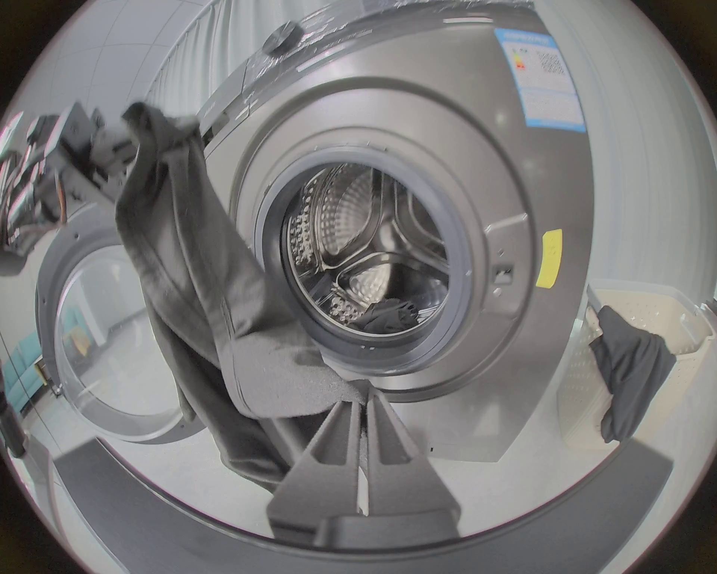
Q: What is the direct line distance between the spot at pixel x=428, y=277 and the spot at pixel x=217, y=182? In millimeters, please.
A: Just about 521 millimetres.
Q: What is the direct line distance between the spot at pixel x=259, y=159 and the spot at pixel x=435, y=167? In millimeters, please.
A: Just about 237 millimetres.
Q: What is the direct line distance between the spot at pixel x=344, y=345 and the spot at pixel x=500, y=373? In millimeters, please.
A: Just about 259 millimetres.
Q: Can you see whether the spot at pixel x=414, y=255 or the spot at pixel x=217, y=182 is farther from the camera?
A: My answer is the spot at pixel x=414, y=255.
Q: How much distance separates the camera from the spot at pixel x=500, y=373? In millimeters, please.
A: Roughly 202 millimetres from the viewpoint.
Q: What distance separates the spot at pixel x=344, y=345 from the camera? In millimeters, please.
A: It's about 356 millimetres away.
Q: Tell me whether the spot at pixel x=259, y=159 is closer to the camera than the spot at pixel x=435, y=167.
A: No.
